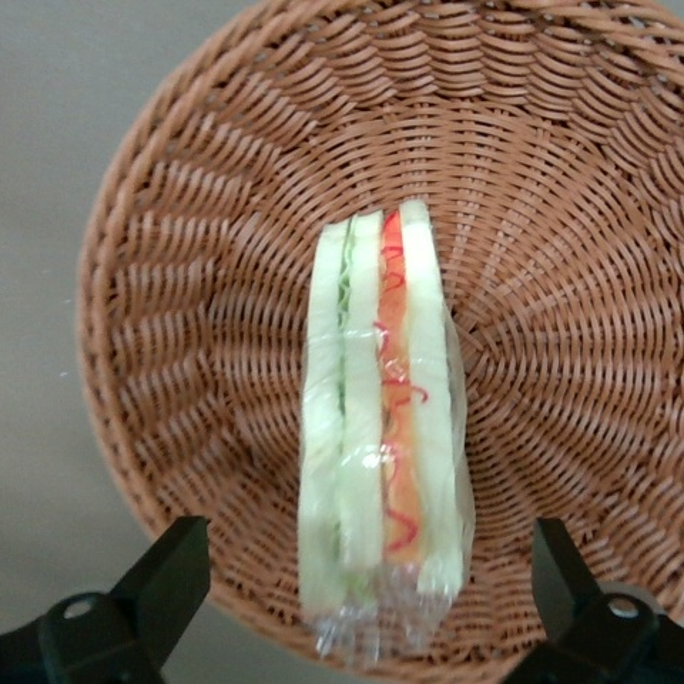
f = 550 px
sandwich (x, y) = (382, 426)
